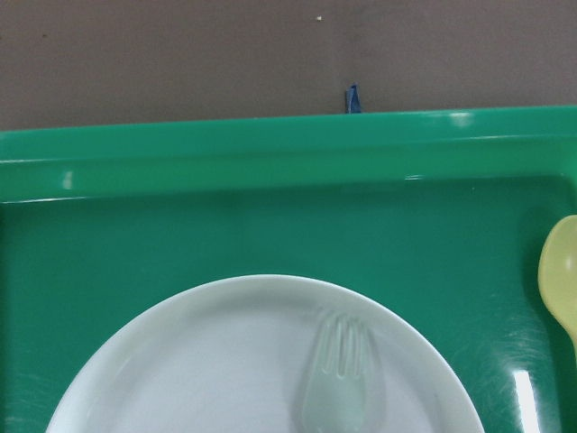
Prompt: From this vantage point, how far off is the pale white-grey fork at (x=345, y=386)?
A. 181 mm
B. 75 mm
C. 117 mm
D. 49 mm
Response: A

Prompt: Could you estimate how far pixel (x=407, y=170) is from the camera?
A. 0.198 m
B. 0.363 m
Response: A

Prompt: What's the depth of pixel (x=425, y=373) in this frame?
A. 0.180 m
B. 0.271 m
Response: A

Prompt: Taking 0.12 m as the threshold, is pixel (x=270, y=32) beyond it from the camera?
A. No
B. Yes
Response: B

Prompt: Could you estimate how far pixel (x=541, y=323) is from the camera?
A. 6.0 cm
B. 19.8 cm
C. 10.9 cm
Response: B

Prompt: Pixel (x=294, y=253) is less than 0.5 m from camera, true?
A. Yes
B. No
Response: A

